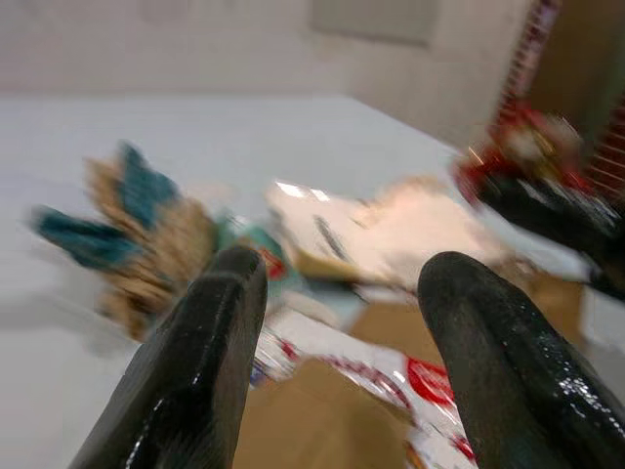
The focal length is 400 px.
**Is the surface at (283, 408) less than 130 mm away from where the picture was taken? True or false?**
false

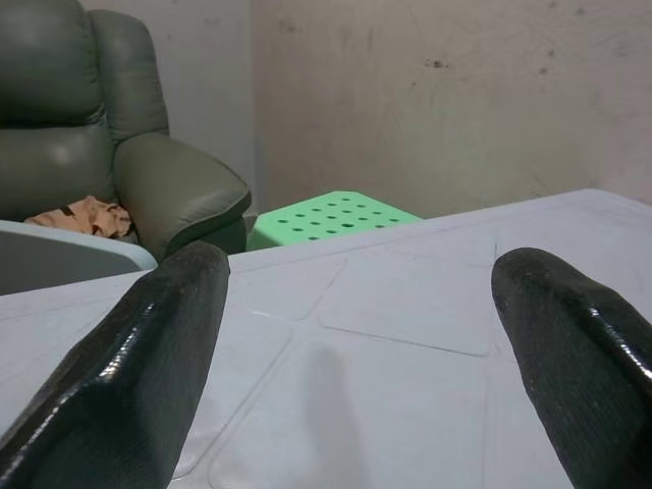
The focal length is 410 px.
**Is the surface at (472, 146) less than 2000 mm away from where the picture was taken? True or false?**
true

